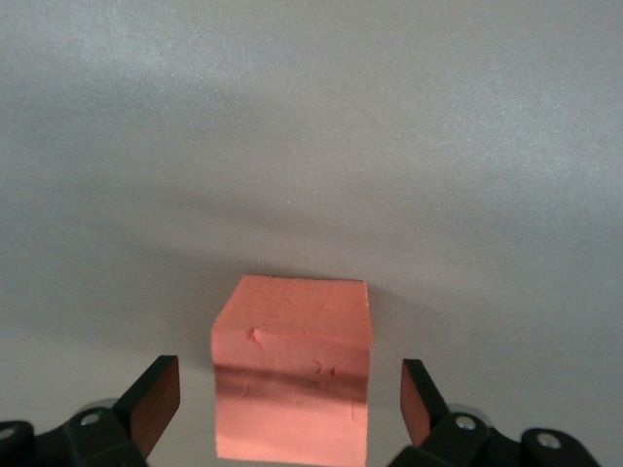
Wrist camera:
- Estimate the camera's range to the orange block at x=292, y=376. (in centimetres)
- 13.8 cm
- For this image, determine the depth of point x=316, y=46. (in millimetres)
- 160 mm
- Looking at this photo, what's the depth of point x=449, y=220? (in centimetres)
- 17.7 cm
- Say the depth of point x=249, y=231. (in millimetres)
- 185 mm
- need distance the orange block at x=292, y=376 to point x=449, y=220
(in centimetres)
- 10.0 cm
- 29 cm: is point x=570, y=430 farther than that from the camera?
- No
